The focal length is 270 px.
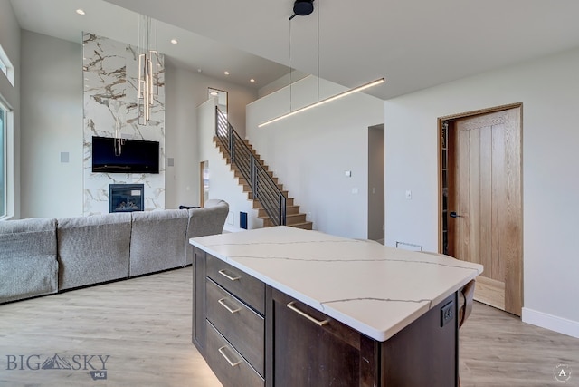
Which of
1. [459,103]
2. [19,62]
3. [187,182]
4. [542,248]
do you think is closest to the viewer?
[542,248]

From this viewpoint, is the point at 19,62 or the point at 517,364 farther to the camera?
the point at 19,62

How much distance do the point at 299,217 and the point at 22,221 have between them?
4.73 meters

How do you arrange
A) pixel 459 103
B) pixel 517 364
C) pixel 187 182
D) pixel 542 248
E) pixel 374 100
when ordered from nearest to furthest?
pixel 517 364
pixel 542 248
pixel 459 103
pixel 374 100
pixel 187 182

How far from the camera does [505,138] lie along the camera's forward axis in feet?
9.62

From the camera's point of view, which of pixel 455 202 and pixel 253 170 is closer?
pixel 455 202

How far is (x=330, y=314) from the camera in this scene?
0.90 meters

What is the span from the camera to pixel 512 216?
287 centimetres

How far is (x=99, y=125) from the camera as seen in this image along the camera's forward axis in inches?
273

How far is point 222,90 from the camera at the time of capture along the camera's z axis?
9328mm

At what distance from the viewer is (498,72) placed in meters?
2.88

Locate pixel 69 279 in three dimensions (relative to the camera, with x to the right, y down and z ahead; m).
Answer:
(-2.61, 1.02, 3.24)

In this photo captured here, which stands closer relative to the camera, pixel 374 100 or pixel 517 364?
pixel 517 364

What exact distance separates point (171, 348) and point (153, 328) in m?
0.42

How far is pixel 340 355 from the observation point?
3.03 feet

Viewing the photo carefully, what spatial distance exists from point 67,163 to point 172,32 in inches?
161

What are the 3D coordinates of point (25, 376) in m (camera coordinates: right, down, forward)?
(-1.79, 1.24, 1.86)

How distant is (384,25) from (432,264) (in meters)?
1.86

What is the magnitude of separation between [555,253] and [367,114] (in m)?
3.55

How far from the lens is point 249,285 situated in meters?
1.35

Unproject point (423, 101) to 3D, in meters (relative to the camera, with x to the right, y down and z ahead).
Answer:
(1.72, -1.17, 3.52)

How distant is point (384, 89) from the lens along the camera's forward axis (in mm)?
3508

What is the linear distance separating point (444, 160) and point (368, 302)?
309cm
